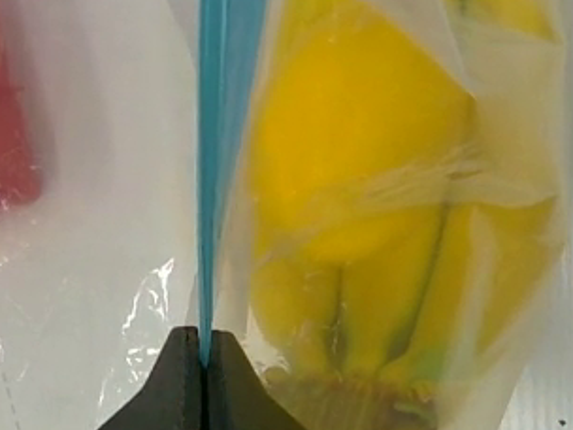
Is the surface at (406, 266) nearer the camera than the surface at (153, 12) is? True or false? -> true
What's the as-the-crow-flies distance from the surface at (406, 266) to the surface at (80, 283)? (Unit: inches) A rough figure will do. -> 8
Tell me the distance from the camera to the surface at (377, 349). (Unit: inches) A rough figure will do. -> 10
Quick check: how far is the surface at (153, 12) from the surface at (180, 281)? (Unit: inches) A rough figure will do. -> 5
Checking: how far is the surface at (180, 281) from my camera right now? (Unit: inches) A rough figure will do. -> 15
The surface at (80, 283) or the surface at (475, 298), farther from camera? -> surface at (80, 283)
